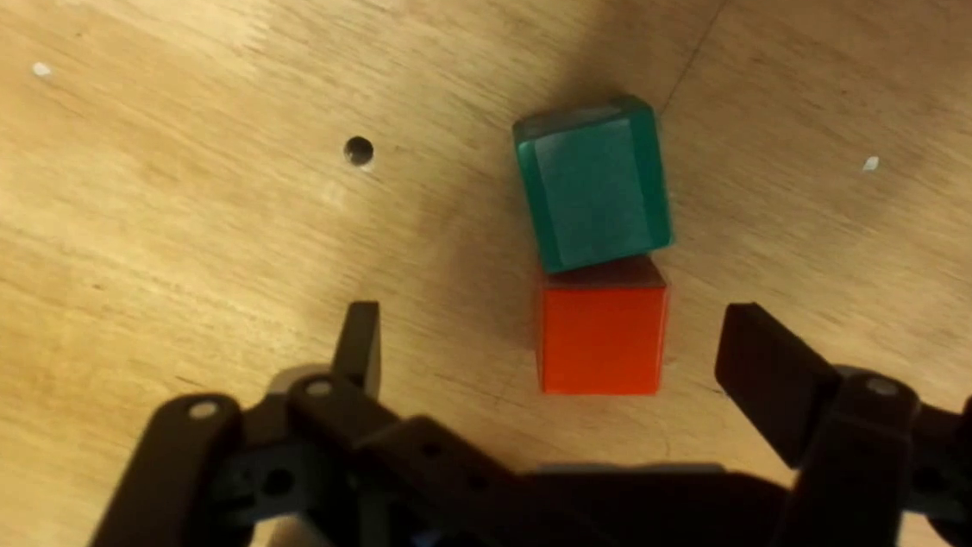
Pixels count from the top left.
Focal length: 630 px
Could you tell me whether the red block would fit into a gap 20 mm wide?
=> no
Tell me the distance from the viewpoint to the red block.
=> 184 mm
